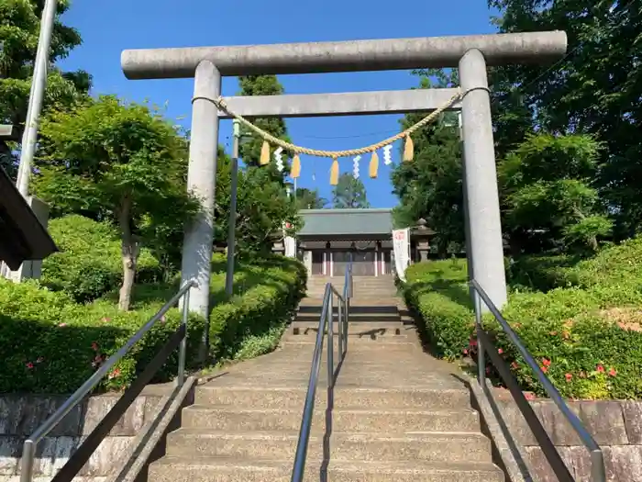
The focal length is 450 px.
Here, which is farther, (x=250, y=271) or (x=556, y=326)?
(x=250, y=271)

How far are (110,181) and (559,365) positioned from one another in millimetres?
4616

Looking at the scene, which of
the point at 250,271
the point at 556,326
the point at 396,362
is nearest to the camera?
the point at 556,326

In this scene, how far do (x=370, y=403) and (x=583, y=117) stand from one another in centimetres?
1072

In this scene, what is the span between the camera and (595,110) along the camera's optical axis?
1077 centimetres

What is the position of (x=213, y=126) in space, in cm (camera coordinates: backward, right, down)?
(-570, -136, -145)

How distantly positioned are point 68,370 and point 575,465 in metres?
4.02

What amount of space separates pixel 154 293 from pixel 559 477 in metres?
5.80

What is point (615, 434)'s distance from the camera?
132 inches

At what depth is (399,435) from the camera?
3.31 m

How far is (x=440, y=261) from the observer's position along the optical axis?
42.4 feet

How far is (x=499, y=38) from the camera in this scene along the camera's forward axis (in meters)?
5.61

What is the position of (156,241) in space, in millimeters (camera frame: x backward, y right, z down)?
(-5863, -2142, 0)

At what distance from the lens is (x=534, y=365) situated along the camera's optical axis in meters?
2.59

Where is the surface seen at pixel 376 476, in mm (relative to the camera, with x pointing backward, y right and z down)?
(-2898, 357, 1510)

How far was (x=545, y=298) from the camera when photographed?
501 cm

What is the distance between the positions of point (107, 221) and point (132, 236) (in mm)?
944

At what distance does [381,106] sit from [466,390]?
3.62m

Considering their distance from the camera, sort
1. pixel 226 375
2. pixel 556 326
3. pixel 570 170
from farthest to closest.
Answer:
pixel 570 170 → pixel 226 375 → pixel 556 326

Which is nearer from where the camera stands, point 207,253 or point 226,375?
point 226,375

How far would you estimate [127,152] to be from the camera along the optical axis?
4.96 m

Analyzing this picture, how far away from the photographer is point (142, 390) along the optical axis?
3699 mm

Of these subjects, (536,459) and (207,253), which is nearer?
(536,459)
